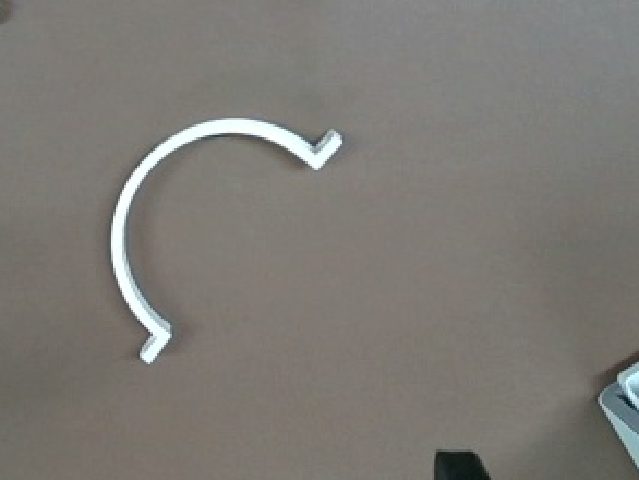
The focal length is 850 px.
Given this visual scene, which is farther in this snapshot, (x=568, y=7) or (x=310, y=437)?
(x=310, y=437)

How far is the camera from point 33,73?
535 millimetres

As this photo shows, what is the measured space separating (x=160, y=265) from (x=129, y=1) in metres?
0.178

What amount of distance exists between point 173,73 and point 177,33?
26 millimetres

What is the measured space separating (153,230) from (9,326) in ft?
0.390

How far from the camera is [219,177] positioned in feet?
1.860

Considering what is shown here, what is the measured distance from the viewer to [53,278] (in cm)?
56.6

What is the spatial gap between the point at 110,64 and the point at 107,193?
0.086 meters

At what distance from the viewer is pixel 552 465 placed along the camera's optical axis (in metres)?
0.646

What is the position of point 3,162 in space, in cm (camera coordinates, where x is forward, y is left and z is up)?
(54.4, 21.1, 5.1)

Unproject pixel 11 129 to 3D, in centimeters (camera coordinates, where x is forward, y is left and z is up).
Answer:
(54.1, 20.4, 7.3)

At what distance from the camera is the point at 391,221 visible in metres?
0.590

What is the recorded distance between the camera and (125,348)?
58.3 cm

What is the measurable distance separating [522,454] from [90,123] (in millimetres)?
387

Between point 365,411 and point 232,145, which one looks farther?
point 365,411

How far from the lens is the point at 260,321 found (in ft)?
1.944

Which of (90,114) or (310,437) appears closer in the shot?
(90,114)

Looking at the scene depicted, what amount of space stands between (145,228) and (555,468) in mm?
343

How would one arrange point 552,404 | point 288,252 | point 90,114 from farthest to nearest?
point 552,404 → point 288,252 → point 90,114

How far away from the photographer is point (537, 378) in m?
0.630

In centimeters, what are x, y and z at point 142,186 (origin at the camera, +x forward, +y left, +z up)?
(56.0, 11.9, 3.6)

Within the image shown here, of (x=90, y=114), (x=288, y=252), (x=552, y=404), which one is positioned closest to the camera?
(x=90, y=114)

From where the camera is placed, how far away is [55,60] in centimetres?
53.5
